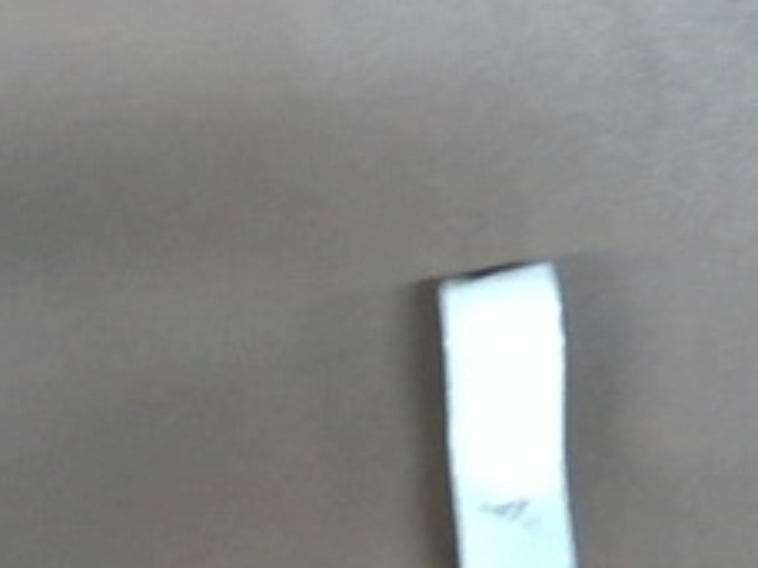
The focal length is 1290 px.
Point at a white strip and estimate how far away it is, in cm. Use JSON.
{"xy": [503, 330], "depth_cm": 21.5}
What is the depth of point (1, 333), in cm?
22.5
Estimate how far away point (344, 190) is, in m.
0.218
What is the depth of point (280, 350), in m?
0.225
